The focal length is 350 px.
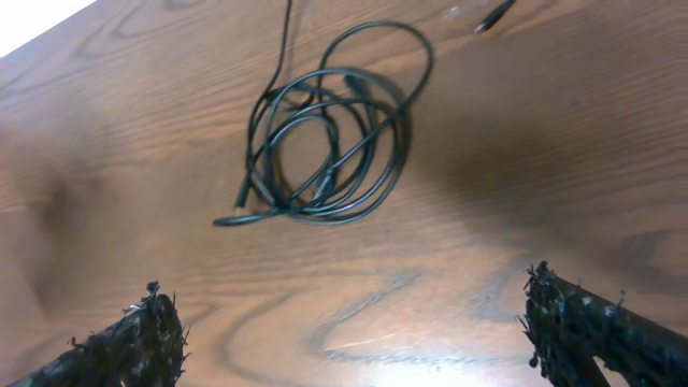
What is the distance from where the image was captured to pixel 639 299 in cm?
21.7

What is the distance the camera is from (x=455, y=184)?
0.915 ft

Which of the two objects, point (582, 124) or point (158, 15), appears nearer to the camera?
point (582, 124)

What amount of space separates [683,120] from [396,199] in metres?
0.20

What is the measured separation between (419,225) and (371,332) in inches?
3.68

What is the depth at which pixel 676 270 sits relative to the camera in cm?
21.4

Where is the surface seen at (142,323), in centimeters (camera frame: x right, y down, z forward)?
(-4.6, 3.1, 8.1)

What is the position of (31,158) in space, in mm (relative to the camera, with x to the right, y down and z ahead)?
(-473, -51, 528)

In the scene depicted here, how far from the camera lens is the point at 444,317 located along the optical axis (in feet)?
0.84

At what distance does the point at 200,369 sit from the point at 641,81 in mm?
431

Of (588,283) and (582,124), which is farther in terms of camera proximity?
(582,124)

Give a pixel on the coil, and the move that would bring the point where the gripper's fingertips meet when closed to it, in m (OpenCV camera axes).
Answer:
(327,161), offset (-0.012, -0.063, 0.233)

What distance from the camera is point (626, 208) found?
23.1 cm

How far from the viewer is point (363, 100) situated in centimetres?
32.3

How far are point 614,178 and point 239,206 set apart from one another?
1.026 ft

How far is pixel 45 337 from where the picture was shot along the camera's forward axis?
1.360ft

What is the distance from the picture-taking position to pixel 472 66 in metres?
0.30
